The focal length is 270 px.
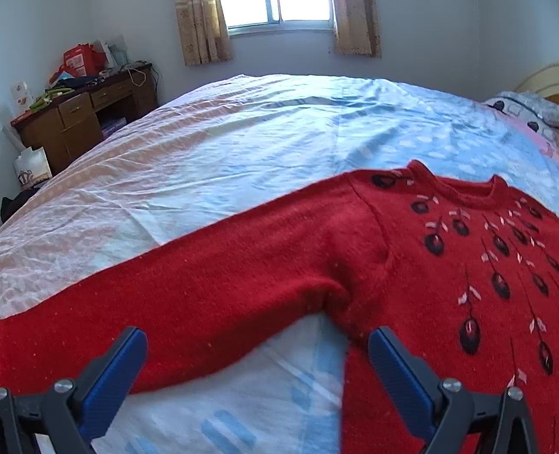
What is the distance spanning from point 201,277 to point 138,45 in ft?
8.548

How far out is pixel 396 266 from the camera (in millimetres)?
192

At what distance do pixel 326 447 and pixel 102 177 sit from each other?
1.434ft

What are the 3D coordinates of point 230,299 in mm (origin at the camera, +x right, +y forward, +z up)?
(-33, 172, -49)

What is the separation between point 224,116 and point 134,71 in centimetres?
182.6

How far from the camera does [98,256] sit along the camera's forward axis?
220 mm

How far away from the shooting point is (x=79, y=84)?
1176mm

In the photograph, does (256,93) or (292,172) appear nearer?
(292,172)

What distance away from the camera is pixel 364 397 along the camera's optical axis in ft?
0.387

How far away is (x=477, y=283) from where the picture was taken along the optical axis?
0.568ft

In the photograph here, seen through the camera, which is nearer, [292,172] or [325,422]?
[325,422]

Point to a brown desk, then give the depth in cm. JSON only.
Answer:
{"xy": [81, 116], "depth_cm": 124.0}

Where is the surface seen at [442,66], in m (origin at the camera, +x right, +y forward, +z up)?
(1.306, 1.527, 1.290)

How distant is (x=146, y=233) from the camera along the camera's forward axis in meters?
0.248

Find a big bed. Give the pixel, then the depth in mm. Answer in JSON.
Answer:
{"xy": [264, 129], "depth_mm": 469}

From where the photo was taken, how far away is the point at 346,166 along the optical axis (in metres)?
0.329

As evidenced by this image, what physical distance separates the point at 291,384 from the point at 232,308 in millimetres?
61

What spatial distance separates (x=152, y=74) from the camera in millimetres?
1886

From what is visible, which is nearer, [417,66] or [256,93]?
[256,93]
